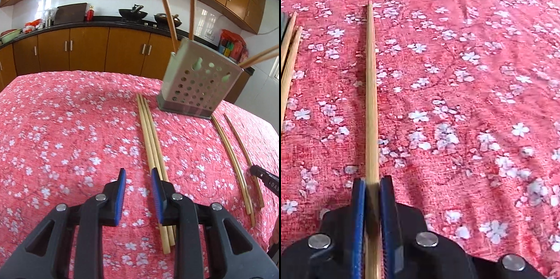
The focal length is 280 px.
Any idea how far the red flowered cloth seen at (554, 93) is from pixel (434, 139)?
About 8.7 cm, straight-line.
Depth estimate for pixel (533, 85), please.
It's about 16.7 cm away.
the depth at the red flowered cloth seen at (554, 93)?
Close to 16.4 cm.
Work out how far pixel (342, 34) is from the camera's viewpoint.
It's 19.5 cm away.
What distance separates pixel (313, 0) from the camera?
About 22.7 cm.
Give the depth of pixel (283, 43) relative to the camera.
The camera is 18.3 cm from pixel (283, 43).
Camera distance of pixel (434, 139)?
Close to 14.4 cm.
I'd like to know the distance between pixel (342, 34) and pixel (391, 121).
That's roughly 9.3 cm.
